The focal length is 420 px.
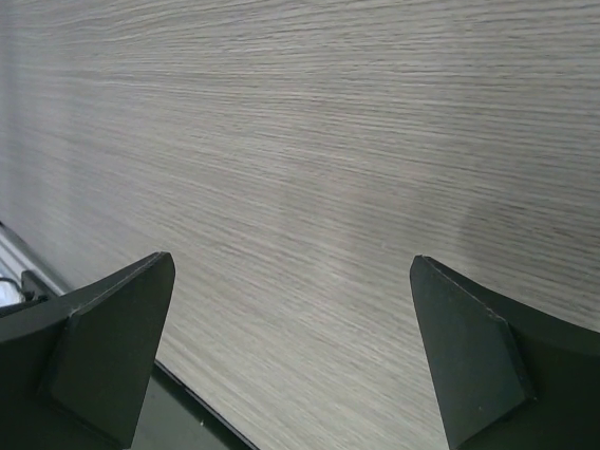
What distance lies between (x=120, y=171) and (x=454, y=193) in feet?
0.964

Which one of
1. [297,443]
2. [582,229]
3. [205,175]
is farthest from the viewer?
[205,175]

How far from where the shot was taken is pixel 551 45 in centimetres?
14.4

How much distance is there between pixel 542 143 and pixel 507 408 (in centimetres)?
10.6

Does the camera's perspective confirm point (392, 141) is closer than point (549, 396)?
No

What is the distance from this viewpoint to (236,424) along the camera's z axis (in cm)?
28.9

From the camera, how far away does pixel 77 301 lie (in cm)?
9.4

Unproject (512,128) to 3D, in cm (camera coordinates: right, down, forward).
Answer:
(8.1, -3.7, 15.6)

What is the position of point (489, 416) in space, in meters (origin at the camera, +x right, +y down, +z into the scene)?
(0.041, 0.042, 0.090)

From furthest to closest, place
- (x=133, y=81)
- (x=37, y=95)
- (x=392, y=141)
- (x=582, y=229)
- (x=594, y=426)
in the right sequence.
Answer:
(x=37, y=95) → (x=133, y=81) → (x=392, y=141) → (x=582, y=229) → (x=594, y=426)

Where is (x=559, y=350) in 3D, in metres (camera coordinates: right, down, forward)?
(0.042, 0.020, 0.067)

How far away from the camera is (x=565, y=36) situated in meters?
0.141

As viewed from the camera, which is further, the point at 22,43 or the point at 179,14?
the point at 22,43

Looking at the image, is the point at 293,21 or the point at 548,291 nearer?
the point at 548,291

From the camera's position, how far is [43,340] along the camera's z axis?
0.243 feet

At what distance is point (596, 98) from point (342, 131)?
104 mm

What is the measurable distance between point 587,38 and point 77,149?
0.430 metres

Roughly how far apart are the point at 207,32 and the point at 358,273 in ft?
0.602

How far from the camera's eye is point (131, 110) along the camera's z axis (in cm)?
33.9

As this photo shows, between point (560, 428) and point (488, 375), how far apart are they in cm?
2.3

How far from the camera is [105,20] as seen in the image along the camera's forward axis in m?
0.353

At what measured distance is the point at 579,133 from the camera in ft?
0.467

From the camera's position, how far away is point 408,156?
0.185 meters
